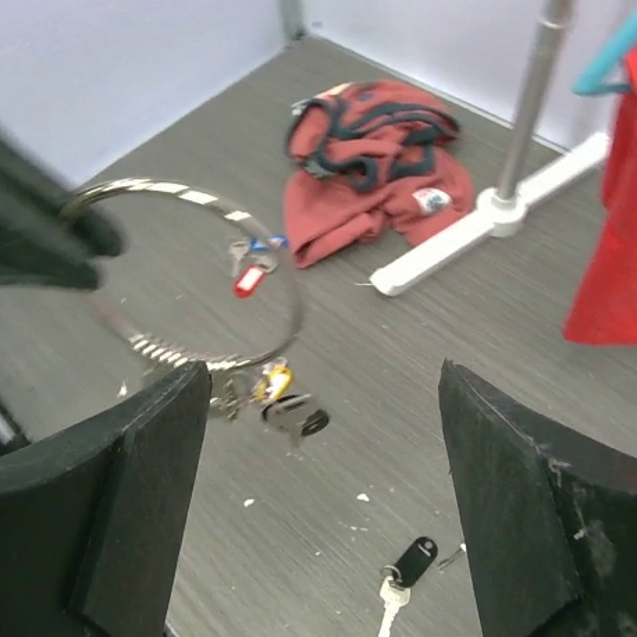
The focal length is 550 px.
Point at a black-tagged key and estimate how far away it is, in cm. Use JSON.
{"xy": [419, 557], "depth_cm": 46.6}
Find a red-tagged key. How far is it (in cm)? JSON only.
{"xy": [249, 281], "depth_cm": 64.5}
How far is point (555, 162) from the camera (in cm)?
72.2
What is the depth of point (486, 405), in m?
0.109
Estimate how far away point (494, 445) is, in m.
0.102
